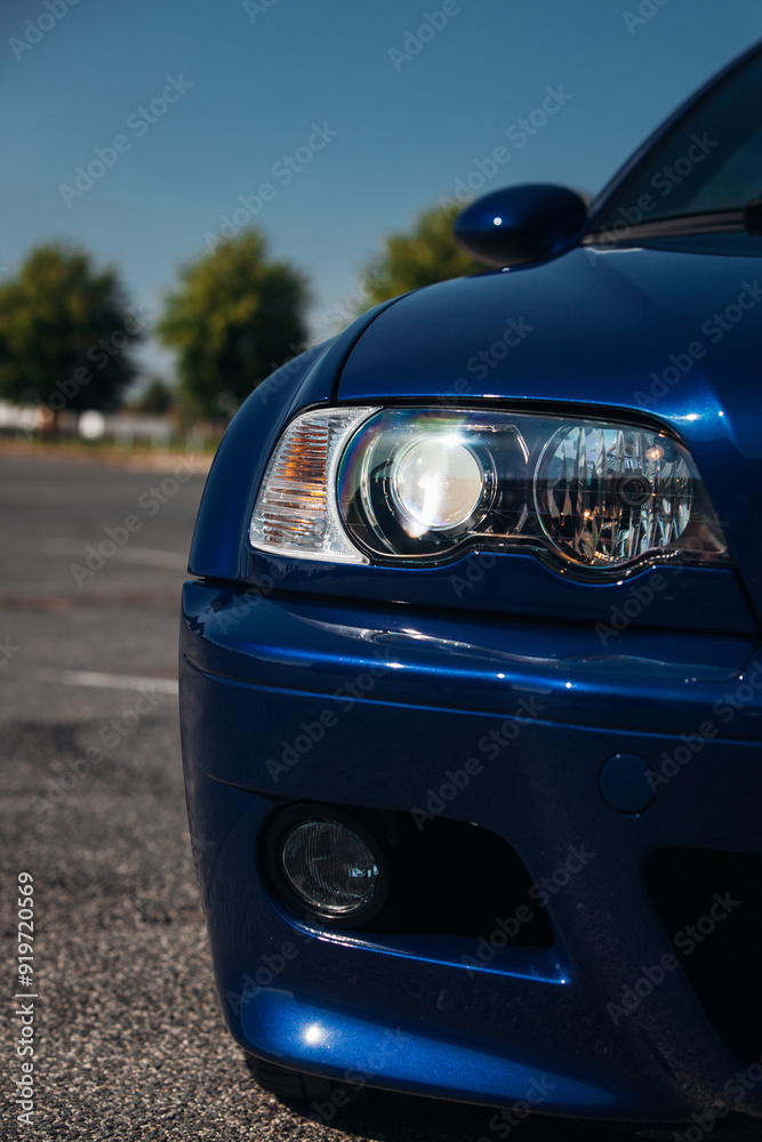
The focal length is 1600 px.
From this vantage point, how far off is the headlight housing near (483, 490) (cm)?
The camera sees the headlight housing near (483, 490) at a depth of 178.9 centimetres.
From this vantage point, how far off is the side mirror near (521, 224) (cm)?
The camera sees the side mirror near (521, 224) at a depth of 258.7 centimetres.
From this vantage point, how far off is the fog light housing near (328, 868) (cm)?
The camera sees the fog light housing near (328, 868) at a depth of 180.7 centimetres.
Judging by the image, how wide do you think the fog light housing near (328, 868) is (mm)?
Side to side, the width of the fog light housing near (328, 868) is about 118 millimetres.
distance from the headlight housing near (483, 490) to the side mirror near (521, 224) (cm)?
From the headlight housing near (483, 490) to the side mirror near (521, 224) it is 93.3 centimetres.
